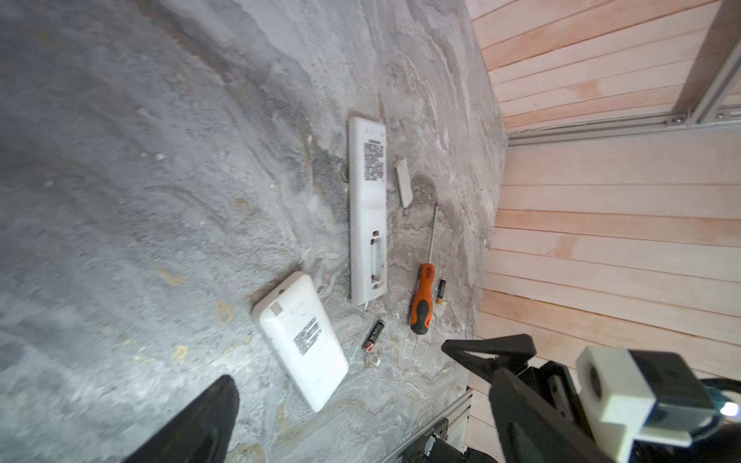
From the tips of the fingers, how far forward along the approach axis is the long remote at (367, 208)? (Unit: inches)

7.6 inches.

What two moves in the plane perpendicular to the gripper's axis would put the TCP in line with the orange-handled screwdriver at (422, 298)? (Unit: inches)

Right: 3.7 inches, down: 6.6 inches.

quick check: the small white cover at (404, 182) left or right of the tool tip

Right.

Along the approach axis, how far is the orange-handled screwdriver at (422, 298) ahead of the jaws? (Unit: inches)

10.1 inches.

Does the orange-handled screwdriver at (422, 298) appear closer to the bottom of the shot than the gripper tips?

No.

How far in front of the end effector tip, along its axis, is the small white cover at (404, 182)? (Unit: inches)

10.8 inches.

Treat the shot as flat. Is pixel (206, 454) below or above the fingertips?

Below.

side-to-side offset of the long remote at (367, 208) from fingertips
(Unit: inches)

Right: 0.3 inches.

